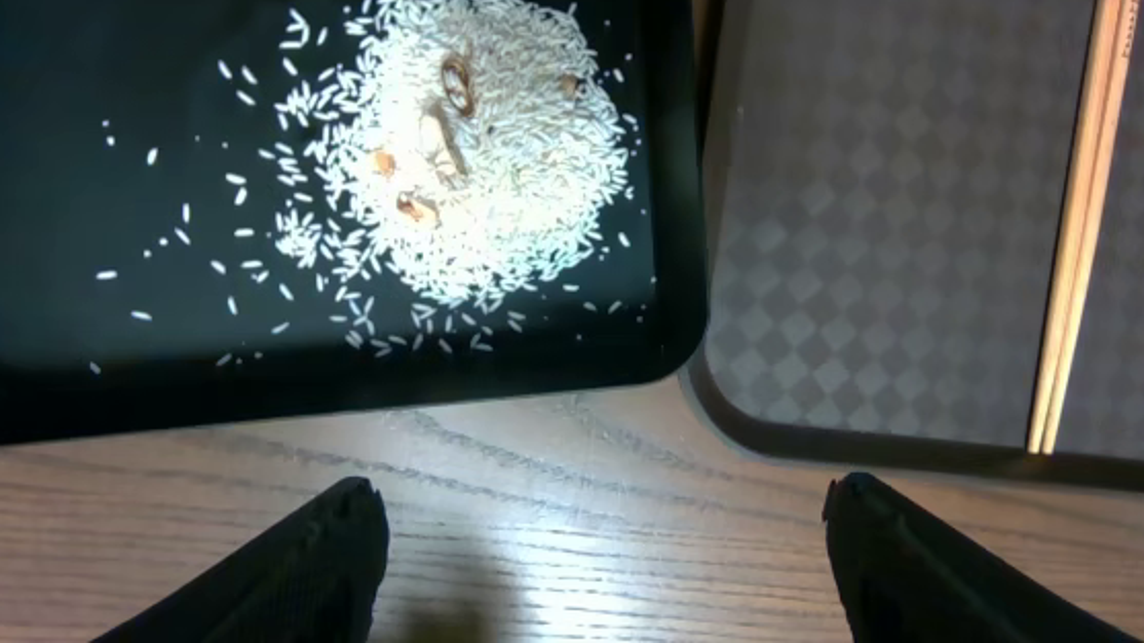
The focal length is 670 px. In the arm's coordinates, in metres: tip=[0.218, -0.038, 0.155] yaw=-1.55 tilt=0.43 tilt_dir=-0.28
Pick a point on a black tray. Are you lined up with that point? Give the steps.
Black tray: pixel (91, 27)
Where the gripper would land: (540, 342)
Gap right in the picture ≈ -0.161 m
Gap up in the picture ≈ 0.114 m
Picture right, in the arm's axes = (cos(yaw), sin(yaw)) = (cos(-1.55), sin(-1.55)) = (0.021, -1.000)
Picture up, in the arm's axes = (-sin(yaw), cos(yaw)) = (1.000, 0.021)
Move = gap right * picture right + gap up * picture up = -0.161 * (0.021, -1.000) + 0.114 * (1.000, 0.021) = (0.111, 0.163) m
Goal = tip + move = (0.218, -0.038) + (0.111, 0.163) = (0.329, 0.125) m
Distance to move = sqrt(0.111^2 + 0.163^2) = 0.197 m
Lined up (within 0.02 m)? 0.197 >= 0.02, so no
